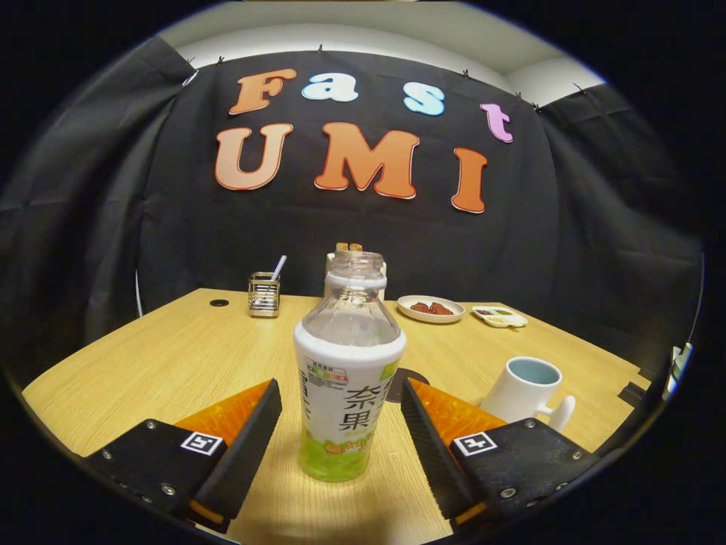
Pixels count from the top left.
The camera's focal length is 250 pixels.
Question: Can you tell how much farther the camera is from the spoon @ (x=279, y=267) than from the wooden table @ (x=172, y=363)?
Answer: 33.4 cm

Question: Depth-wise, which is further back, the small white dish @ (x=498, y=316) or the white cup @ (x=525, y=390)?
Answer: the small white dish

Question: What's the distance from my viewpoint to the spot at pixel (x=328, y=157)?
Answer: 74.2 cm

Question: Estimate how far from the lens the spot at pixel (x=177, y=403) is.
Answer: 18.4 cm

